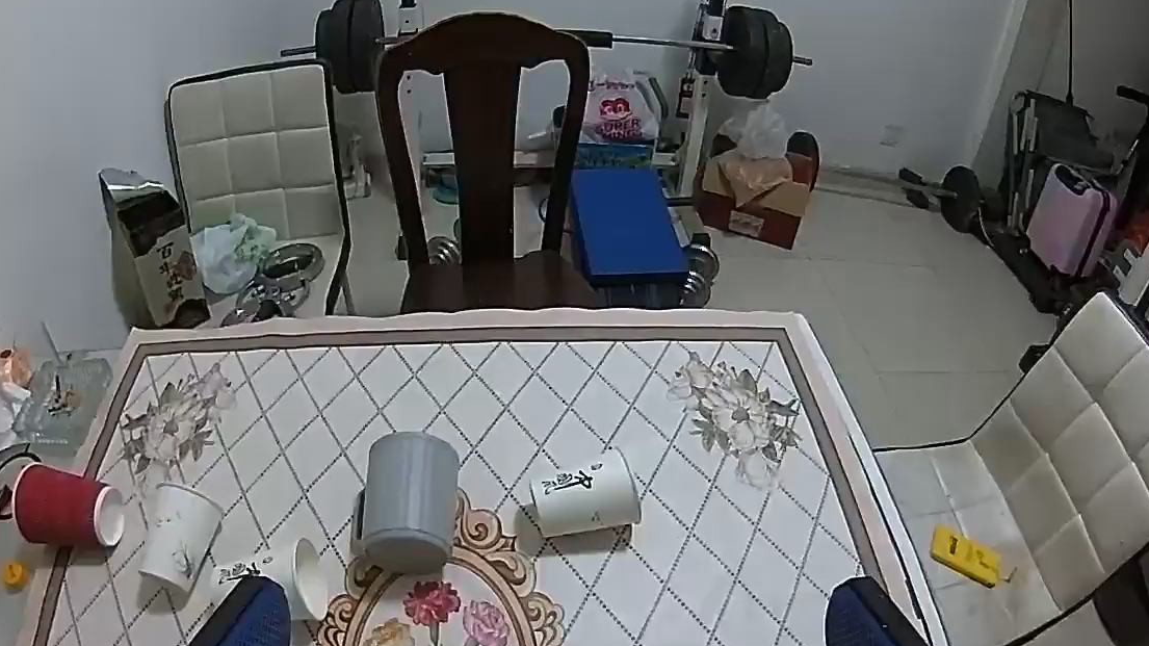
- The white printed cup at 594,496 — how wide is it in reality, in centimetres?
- About 6 cm.
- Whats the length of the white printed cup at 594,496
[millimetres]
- My estimate is 95 mm.
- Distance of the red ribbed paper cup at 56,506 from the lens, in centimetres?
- Estimated at 49 cm.
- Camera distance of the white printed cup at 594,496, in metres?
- The depth is 0.56 m.
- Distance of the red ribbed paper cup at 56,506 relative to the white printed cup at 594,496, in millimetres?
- approx 535 mm
